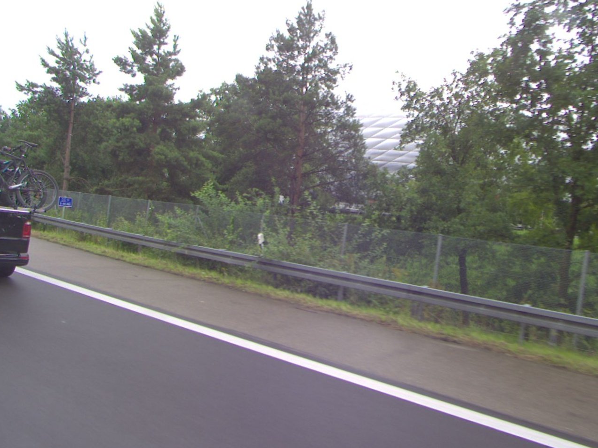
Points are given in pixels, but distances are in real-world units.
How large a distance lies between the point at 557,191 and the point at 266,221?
8.26m

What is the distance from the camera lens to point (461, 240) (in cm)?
1580

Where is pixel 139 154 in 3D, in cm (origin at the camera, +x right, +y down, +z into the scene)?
(-895, -374, 2696)

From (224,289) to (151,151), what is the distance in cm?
1446

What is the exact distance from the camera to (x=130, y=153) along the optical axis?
76.2 ft

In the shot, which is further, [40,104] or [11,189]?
[40,104]

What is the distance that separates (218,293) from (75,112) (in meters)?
23.2

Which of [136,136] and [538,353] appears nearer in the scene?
[538,353]

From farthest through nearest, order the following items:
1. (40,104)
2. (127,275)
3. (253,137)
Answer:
(40,104), (253,137), (127,275)

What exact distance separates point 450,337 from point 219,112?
38.5 ft

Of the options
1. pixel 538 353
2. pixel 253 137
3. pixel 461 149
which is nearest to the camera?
pixel 538 353

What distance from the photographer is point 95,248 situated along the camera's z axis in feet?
52.3

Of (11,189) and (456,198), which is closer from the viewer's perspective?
(11,189)

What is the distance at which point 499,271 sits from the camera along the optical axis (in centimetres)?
1458

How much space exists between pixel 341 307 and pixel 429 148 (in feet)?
38.7

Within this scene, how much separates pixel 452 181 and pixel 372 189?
376 cm

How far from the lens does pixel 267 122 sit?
645 inches

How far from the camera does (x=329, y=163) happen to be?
17.3 metres

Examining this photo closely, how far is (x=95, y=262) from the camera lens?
1293cm

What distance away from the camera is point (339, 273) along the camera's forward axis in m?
10.3

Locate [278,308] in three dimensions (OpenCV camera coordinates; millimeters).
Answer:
(-396, 1621, 9301)

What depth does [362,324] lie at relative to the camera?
8725 millimetres

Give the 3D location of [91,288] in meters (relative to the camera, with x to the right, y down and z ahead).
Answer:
(-3.76, 1.14, 8.72)
